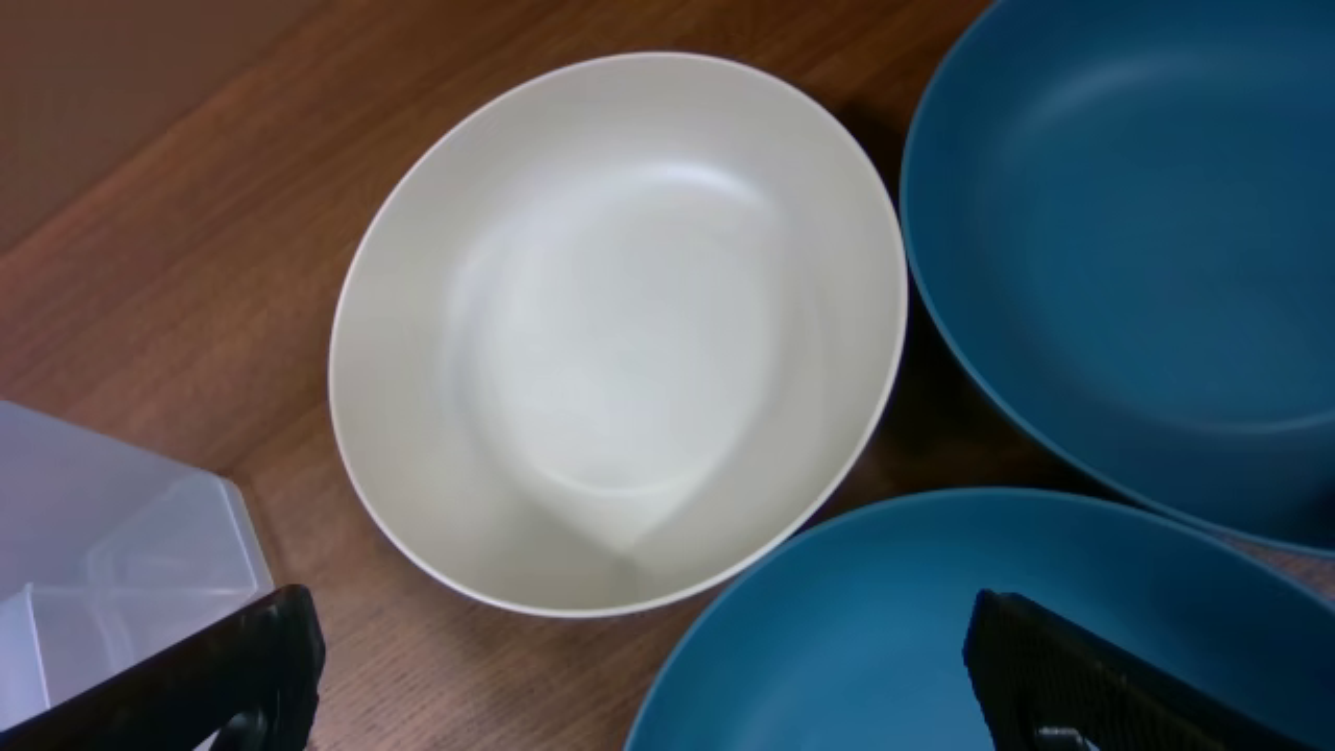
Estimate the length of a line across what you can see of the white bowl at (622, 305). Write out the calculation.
Real span ≈ 20.0 cm
Edges: (369, 511), (864, 157)
Apparent span = √((864 - 369)² + (511 - 157)²) = 609 px
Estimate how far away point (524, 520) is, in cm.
24.8
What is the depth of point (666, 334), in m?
0.267
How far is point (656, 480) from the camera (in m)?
0.249
